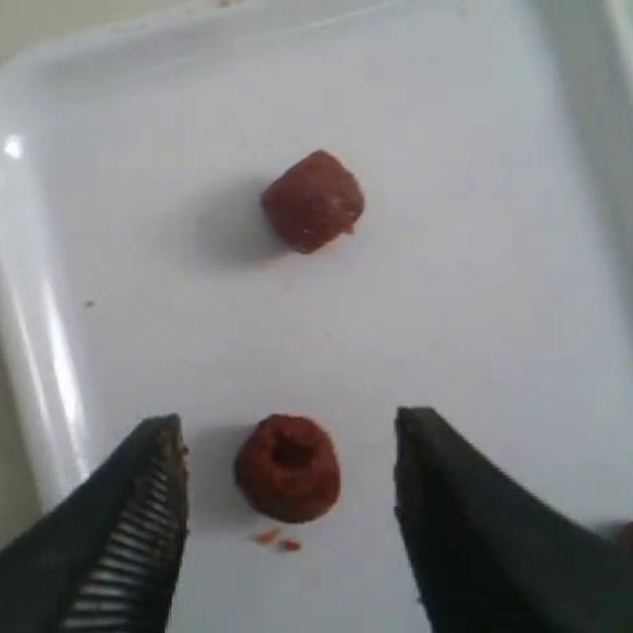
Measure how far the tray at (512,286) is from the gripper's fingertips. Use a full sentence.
The tray at (512,286) sits 107 mm from the gripper's fingertips.

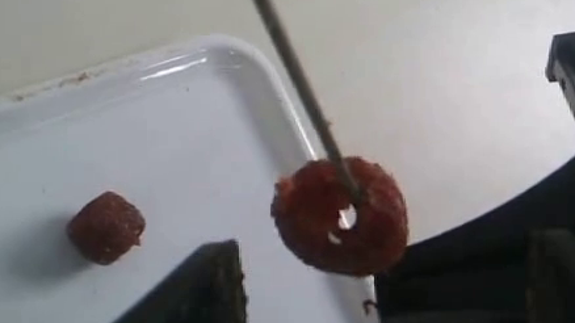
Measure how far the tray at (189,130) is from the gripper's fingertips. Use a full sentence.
The tray at (189,130) sits 210 mm from the gripper's fingertips.

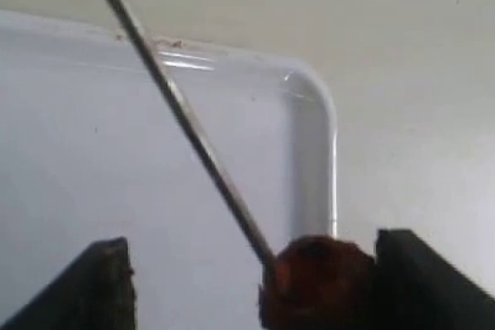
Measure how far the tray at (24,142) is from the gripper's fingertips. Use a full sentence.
The tray at (24,142) sits 148 mm from the gripper's fingertips.

